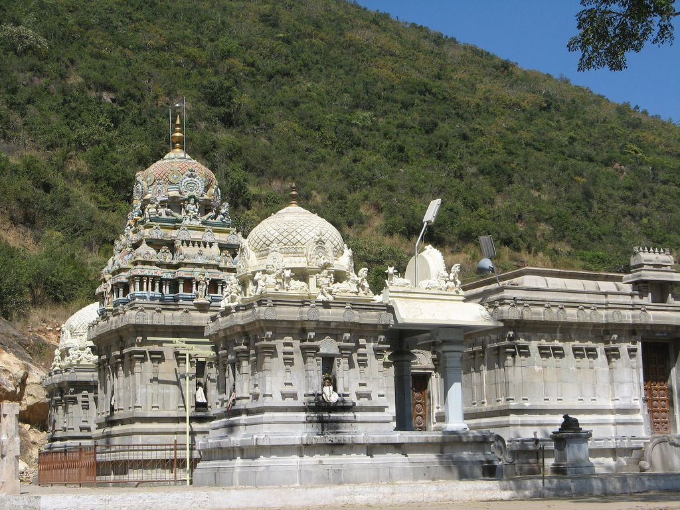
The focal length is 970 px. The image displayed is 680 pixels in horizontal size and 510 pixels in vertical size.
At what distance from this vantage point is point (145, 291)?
39594mm

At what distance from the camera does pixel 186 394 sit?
112ft

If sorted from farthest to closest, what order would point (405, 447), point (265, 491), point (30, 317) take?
point (30, 317), point (405, 447), point (265, 491)

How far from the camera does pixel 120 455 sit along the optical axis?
35.5m

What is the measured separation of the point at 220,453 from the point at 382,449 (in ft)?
15.7

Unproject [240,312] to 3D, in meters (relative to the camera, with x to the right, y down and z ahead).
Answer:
(-2.98, 1.71, 28.86)

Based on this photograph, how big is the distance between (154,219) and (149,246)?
1328 millimetres

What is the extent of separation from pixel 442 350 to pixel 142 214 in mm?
19465

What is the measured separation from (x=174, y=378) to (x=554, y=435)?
14.8 meters

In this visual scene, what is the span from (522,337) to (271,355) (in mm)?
10855

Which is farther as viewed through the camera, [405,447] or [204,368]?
[204,368]

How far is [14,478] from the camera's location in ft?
84.6

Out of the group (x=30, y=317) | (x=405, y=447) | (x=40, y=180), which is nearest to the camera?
(x=405, y=447)

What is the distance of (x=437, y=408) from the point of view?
38.4 m

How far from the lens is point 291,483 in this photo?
26.1 m

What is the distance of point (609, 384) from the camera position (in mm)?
35875

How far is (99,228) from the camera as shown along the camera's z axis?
72.4 meters

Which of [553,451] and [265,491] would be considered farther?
[553,451]

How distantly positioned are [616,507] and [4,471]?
15716mm

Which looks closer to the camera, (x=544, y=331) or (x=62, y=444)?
(x=544, y=331)

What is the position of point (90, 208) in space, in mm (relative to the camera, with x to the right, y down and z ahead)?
(-19043, -3525, 73875)

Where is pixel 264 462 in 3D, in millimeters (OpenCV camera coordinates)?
(-2055, 5658, 26375)

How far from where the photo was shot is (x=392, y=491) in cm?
2336
